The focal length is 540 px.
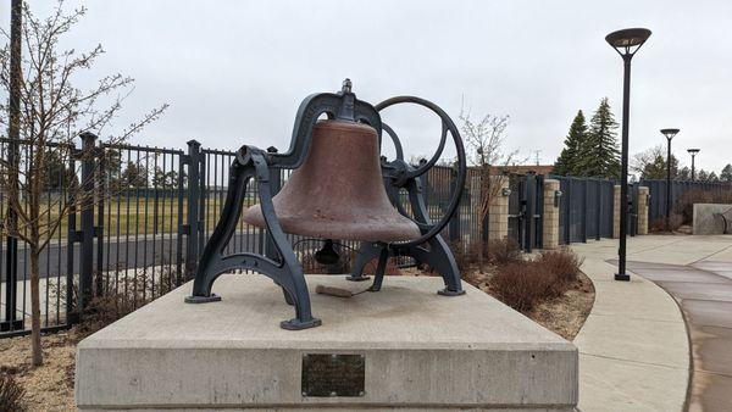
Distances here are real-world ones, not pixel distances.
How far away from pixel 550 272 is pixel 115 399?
6.96 meters

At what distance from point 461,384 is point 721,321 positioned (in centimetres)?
496

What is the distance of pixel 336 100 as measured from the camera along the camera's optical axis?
325cm

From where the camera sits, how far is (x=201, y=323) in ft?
8.91

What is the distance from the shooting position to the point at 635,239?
61.1 feet

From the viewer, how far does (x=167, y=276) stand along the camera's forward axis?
269 inches

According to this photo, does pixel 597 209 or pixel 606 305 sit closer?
pixel 606 305

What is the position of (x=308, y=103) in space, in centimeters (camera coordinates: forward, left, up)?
(305, 32, 58)

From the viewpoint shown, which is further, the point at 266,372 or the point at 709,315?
the point at 709,315

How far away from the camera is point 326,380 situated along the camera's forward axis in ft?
7.92

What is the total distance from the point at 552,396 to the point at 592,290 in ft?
20.7

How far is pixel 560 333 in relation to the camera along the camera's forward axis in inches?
228

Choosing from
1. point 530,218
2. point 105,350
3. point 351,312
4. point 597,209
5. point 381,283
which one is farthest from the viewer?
point 597,209

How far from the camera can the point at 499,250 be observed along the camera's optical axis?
35.2 feet

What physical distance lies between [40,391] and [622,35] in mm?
9402

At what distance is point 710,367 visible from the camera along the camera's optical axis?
439 cm

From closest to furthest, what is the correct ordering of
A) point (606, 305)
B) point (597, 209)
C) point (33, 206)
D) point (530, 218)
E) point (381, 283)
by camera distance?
point (381, 283), point (33, 206), point (606, 305), point (530, 218), point (597, 209)

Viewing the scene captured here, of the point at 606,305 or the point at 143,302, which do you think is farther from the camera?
the point at 606,305

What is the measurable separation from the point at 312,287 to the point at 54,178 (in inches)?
144

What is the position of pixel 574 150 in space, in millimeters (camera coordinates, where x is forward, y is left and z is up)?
(54938, -20997, 5603)

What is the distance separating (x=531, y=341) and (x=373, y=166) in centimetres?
143

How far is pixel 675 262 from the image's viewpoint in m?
11.7

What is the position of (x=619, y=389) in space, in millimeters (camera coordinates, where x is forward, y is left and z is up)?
(3875, -1802, -1307)
